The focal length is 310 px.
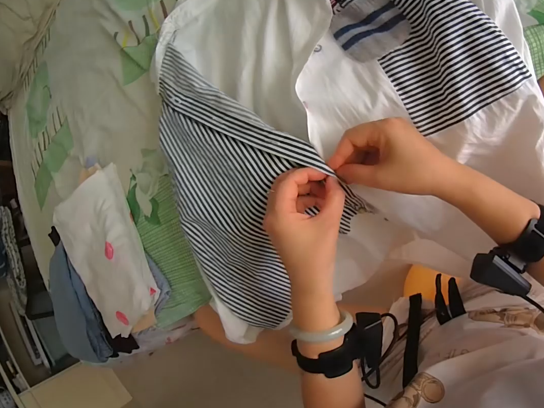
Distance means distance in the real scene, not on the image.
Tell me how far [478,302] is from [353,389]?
0.224 metres

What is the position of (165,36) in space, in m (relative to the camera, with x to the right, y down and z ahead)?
(-0.176, -0.243, 0.408)

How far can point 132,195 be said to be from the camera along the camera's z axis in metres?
0.505

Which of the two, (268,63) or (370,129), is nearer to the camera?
(370,129)

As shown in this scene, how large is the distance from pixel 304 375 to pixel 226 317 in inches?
4.82

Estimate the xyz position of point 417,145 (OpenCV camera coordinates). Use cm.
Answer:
(12.8, -5.2, 25.1)

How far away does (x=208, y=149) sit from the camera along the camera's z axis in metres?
0.364

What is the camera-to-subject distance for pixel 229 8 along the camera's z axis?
1.231ft

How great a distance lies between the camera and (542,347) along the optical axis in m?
0.238

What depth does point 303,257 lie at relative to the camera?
0.284 metres

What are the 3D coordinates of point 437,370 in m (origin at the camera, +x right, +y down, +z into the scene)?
(0.179, 0.202, 0.291)

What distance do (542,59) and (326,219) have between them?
1.013 ft

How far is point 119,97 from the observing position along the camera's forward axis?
1.659 ft

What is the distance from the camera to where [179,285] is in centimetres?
47.8

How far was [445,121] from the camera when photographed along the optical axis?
276 millimetres

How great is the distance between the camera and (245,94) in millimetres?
361

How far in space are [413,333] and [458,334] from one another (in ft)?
0.291

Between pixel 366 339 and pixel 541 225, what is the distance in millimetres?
223

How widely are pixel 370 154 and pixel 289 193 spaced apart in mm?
102
